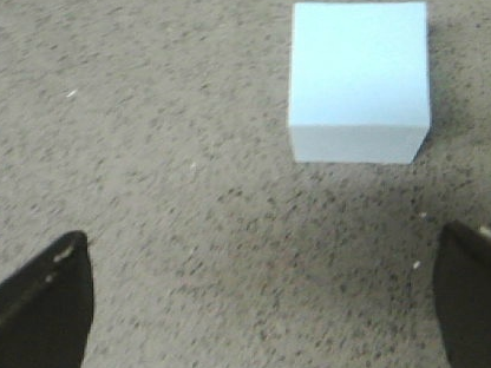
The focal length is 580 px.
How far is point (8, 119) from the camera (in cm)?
33.1
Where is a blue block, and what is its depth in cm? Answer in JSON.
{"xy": [359, 70], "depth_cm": 25.5}
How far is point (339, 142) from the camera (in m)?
0.268
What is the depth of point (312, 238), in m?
0.292
